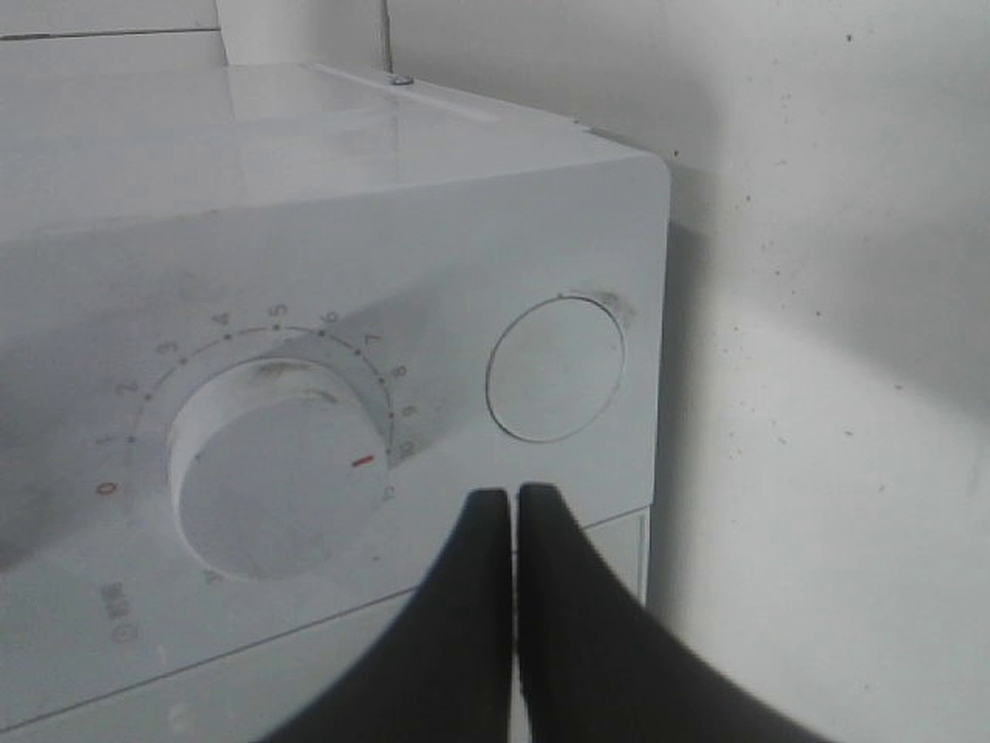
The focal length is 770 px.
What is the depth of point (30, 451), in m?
0.131
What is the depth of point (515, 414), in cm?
17.1
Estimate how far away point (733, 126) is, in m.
0.173
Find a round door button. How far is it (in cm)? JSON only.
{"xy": [556, 370], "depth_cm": 17.2}
